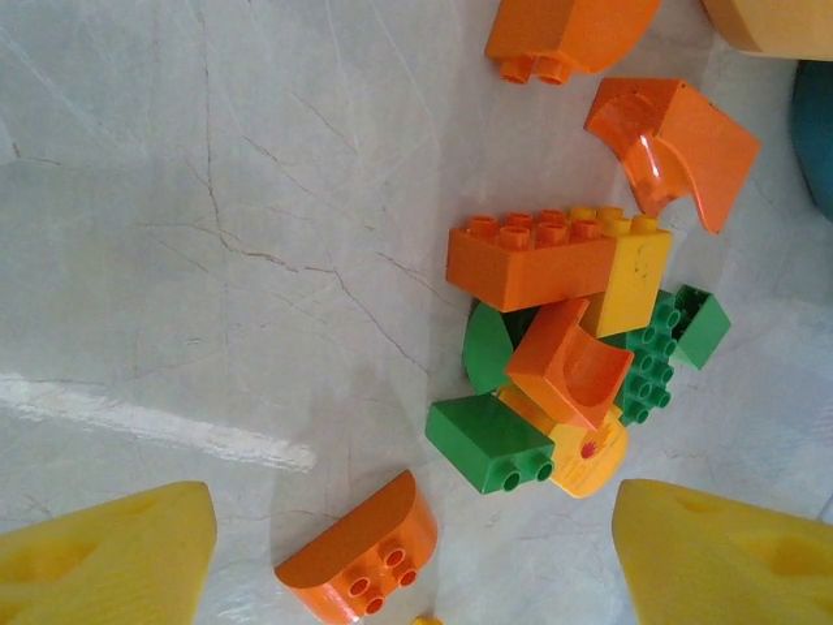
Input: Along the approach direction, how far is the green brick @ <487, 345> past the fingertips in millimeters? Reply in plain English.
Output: Looking down the gripper's axis, the fingertips are behind the green brick @ <487, 345> by 94 mm.
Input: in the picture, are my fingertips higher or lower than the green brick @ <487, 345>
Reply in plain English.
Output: In the picture, the fingertips appear lower than the green brick @ <487, 345>.
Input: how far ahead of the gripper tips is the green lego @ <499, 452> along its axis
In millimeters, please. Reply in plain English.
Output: For the fingertips to be even with the green lego @ <499, 452>, the arm must advance 70 mm.
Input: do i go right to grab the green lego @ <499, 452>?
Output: Yes
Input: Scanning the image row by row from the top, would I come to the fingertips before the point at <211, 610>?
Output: Yes.
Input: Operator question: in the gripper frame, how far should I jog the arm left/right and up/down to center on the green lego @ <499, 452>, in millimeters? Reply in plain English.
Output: The alignment correction needed for the green lego @ <499, 452> in the end effector's frame is 31 mm right and 48 mm down.
